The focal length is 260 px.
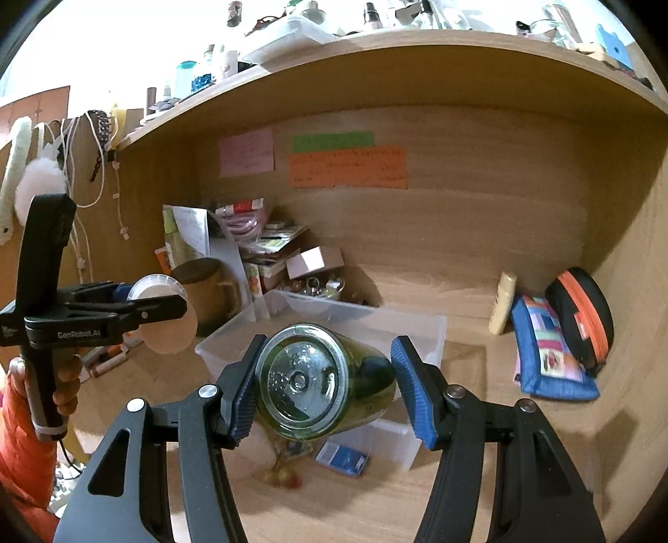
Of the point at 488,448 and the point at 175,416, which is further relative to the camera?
the point at 488,448

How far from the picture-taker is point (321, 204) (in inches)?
17.20

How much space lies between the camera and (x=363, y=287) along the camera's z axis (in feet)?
1.53

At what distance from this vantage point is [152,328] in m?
0.17

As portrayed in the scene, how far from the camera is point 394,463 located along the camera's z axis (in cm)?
19.5

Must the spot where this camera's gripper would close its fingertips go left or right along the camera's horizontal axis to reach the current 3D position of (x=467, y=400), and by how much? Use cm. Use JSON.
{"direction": "right", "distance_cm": 4.3}

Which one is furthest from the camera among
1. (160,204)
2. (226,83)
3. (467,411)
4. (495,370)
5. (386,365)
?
(160,204)

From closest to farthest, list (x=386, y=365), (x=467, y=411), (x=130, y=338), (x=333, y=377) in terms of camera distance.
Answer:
(x=467, y=411)
(x=333, y=377)
(x=386, y=365)
(x=130, y=338)

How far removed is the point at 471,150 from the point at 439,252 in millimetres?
171

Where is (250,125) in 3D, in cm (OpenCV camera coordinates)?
(-15.1, -29.0, 41.3)

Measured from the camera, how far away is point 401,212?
38.6 centimetres

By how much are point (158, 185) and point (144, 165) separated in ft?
0.19

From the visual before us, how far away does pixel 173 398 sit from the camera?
275mm

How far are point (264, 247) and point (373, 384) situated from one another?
33.3 cm

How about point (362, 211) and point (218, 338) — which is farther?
point (362, 211)

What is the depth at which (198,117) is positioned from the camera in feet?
0.88

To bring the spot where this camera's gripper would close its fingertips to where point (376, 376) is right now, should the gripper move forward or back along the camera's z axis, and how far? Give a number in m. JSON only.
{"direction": "back", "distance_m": 0.035}

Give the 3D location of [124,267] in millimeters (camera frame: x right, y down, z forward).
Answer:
(-398, -19, 383)

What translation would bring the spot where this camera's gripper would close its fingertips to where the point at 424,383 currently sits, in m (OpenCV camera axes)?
(0.031, -0.001, -0.051)

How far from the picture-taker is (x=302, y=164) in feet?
1.37

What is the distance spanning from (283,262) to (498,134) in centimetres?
39.9

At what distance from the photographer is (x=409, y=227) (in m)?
0.39

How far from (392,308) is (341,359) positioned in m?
0.39

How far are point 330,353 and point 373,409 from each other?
1.25 inches

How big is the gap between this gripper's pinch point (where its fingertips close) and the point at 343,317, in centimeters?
21.9

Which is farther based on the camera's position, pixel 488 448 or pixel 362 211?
pixel 362 211

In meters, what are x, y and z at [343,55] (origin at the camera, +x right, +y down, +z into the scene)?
(0.011, -0.174, 0.146)
